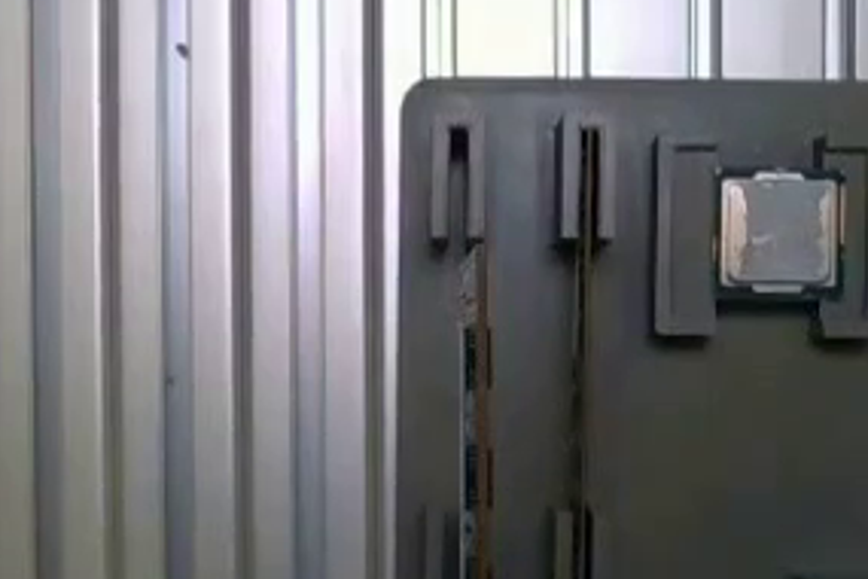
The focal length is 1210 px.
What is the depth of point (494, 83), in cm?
34.9
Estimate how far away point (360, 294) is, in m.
0.357
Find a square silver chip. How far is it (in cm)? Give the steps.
Position in the image: (775, 214)
Endpoints: (720, 231), (839, 231)
Size in the image = 839 - 720 = 119 px
Real size ≈ 3.3 cm
Depth = focal length · real size / size in the image = 1210 · 3.3 / 119 = 33.6 cm
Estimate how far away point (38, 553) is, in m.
0.363
